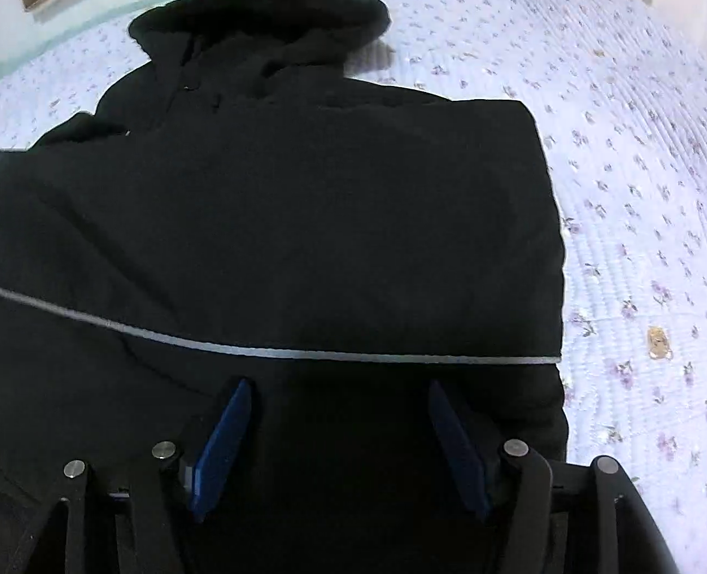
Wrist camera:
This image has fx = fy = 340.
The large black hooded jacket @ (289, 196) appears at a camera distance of 146 millimeters.
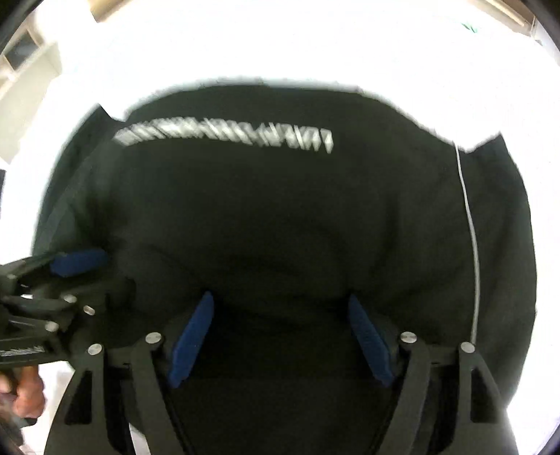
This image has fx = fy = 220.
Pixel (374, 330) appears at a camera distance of 81 millimeters.
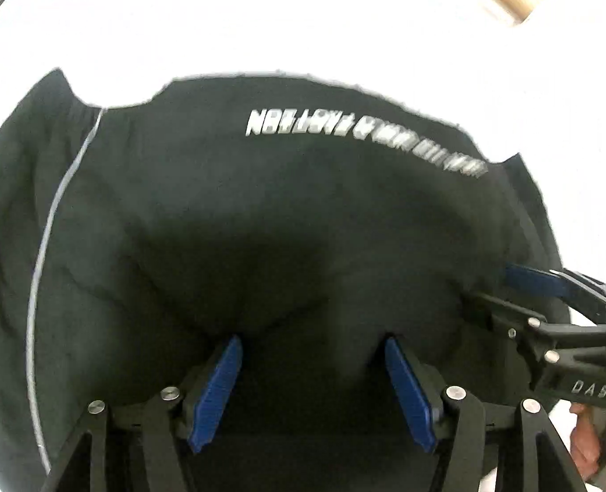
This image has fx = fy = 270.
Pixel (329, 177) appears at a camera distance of 141 millimeters.
